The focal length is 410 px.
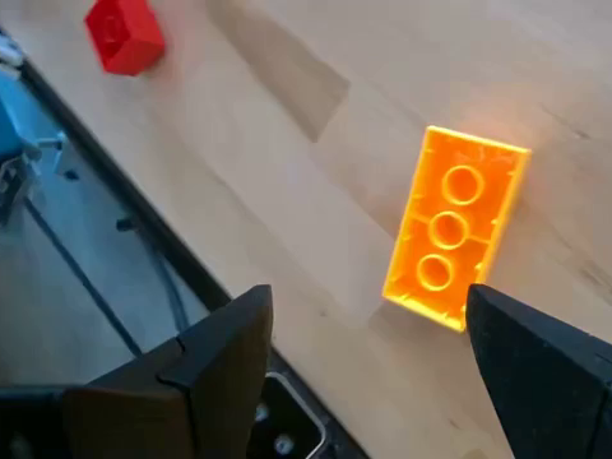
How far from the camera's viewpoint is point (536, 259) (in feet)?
0.465

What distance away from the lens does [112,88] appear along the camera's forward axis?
265 mm

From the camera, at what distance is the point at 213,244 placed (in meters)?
0.237

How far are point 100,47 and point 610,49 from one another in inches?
9.12

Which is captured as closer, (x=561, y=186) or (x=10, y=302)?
(x=561, y=186)

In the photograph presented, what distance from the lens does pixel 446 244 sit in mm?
137

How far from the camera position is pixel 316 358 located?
0.208 m

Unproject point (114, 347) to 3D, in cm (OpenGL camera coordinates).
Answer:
(-89.2, -55.2, -199.4)

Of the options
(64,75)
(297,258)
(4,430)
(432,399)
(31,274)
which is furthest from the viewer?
(31,274)

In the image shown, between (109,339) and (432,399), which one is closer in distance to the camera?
(432,399)

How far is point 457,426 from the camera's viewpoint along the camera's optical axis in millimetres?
170

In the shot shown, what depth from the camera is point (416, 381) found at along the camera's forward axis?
6.99 inches

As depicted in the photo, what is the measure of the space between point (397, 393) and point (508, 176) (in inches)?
4.36

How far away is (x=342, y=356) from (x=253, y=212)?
85 mm

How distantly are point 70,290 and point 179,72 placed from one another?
7.311 feet

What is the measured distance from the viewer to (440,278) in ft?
0.465

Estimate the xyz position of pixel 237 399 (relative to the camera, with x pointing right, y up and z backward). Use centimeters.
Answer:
(-1.3, -3.2, -7.8)

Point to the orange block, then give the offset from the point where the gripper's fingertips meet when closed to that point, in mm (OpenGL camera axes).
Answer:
(454, 227), offset (32, 19, -28)
